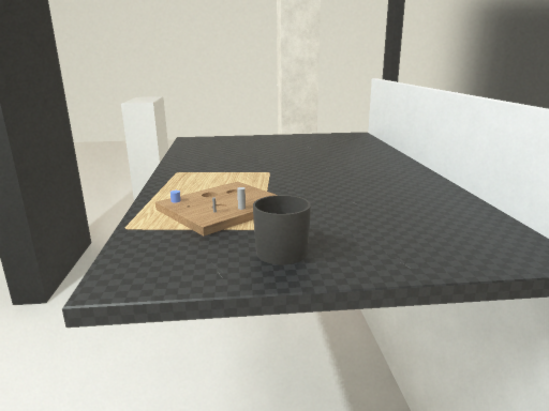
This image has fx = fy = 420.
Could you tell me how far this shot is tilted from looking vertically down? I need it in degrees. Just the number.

70

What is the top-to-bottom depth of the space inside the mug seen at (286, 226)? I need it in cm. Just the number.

7

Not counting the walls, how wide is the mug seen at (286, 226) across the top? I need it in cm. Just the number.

7

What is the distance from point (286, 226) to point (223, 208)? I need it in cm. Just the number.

22

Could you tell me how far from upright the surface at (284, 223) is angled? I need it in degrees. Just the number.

1

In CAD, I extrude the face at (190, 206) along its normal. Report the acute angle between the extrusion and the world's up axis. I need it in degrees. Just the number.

0

